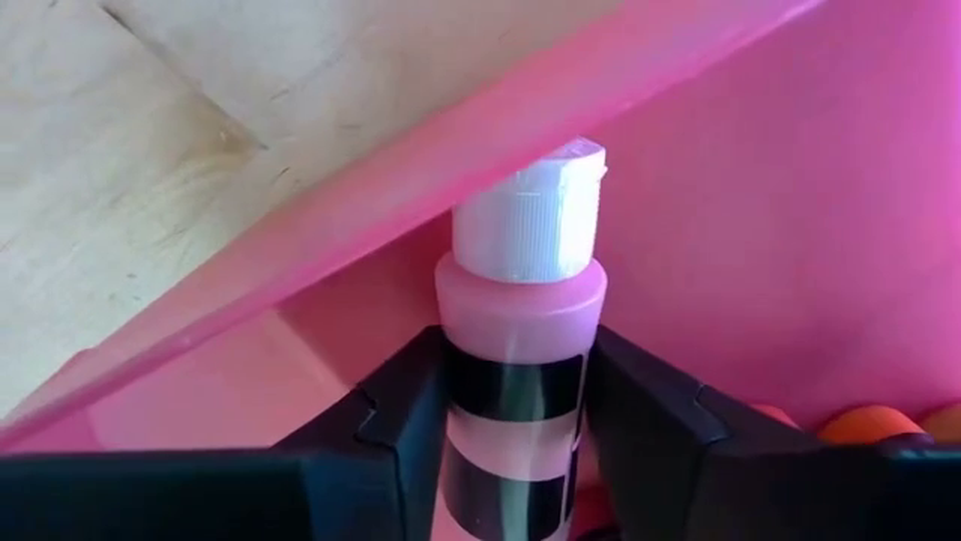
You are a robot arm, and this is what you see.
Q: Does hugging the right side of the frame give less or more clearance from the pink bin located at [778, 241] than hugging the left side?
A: Less.
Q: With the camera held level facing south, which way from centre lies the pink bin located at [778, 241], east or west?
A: West.
